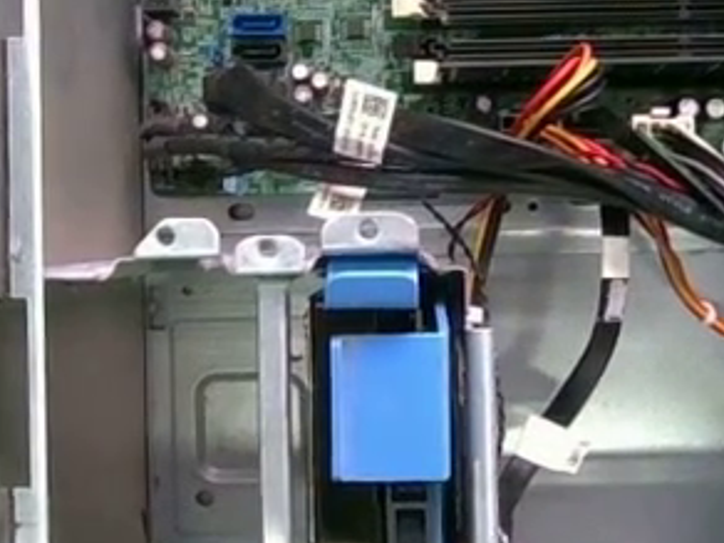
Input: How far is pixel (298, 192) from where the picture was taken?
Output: around 12.7 inches
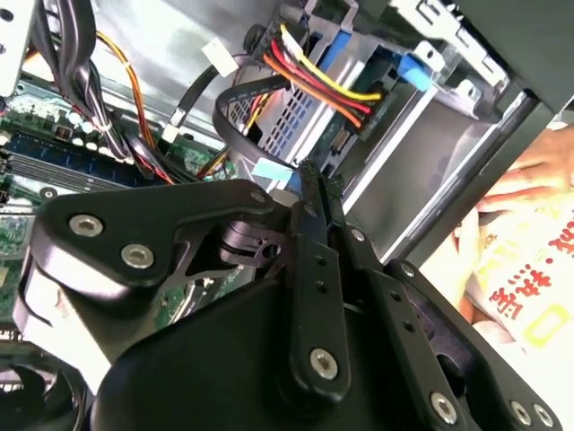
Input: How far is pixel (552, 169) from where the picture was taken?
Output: around 15.3 inches
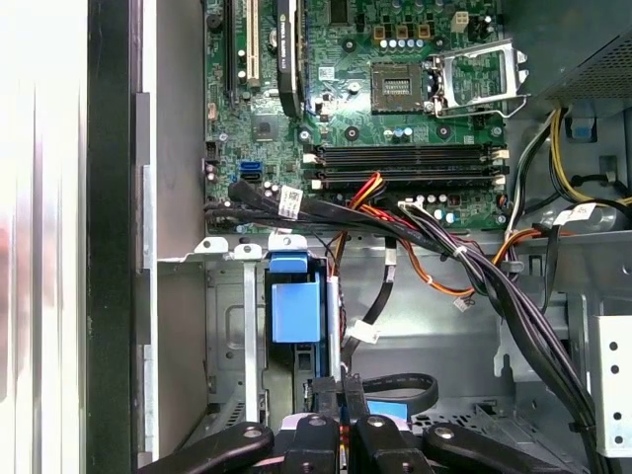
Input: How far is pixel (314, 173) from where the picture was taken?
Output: around 12.0 inches
